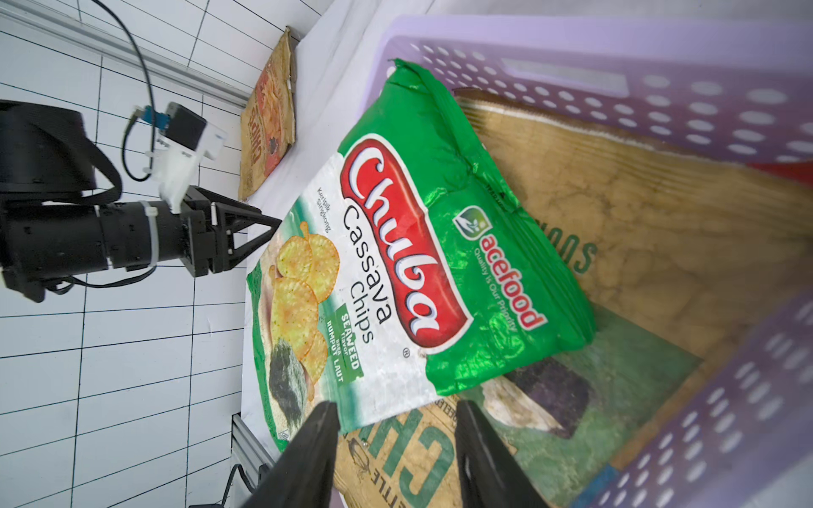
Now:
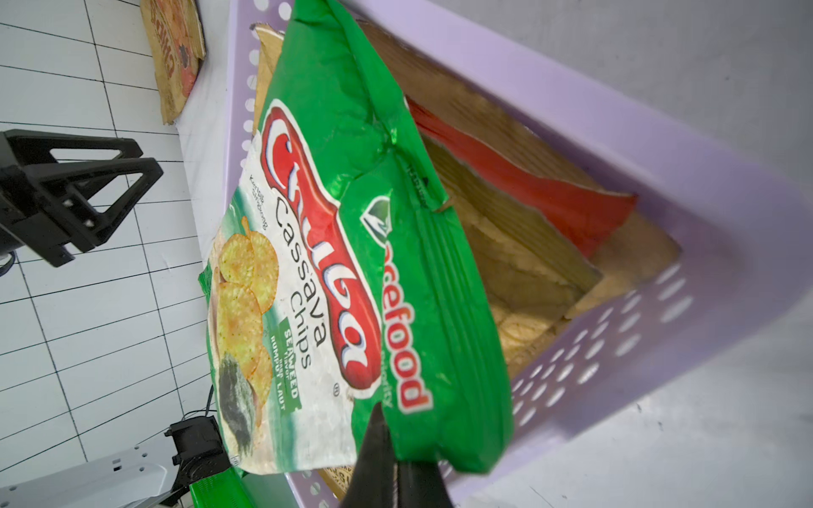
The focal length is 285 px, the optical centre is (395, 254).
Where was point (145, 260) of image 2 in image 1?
[192, 322]
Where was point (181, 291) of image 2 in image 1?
[216, 358]
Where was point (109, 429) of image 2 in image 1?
out of view
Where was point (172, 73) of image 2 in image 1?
[256, 160]
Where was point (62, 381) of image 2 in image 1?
[77, 448]
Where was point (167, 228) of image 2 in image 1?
[218, 292]
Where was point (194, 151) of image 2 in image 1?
hidden
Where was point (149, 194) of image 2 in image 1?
hidden
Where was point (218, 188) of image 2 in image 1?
hidden
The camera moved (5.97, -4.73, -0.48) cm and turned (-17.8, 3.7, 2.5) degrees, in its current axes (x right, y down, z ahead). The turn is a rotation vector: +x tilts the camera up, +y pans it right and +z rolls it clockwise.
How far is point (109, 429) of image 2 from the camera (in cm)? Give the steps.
Same point in image 1: out of view, so can't triangulate
Depth ≈ 61.9 cm
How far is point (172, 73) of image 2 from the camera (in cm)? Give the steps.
Same point in image 1: (256, 160)
Lens distortion: small, but non-square pixels can throw off triangulation
Depth ≈ 54.1 cm
